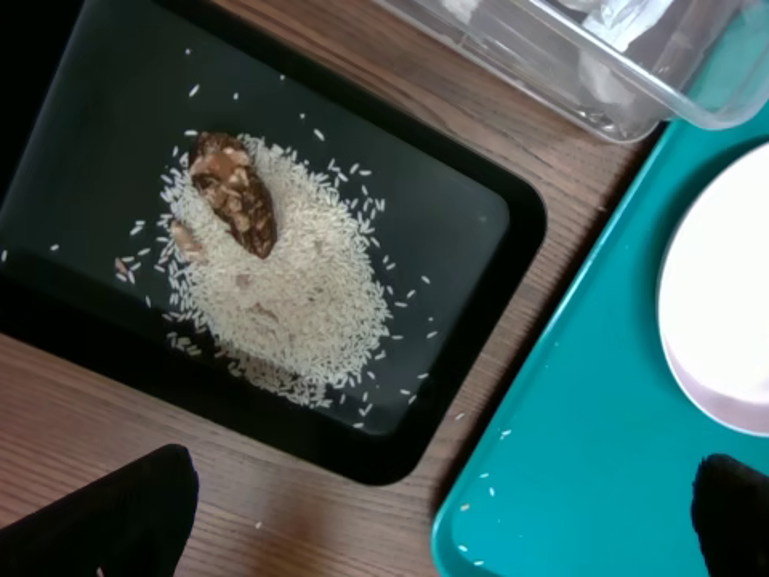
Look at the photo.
<question>Would the gripper, opening to 0.5 in, be wide enough for the small brown food scrap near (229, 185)?</question>
<answer>no</answer>
<question>Horizontally in the image, is the black tray near (72, 106) on the left or the right of the small brown food scrap?</question>
<answer>left</answer>
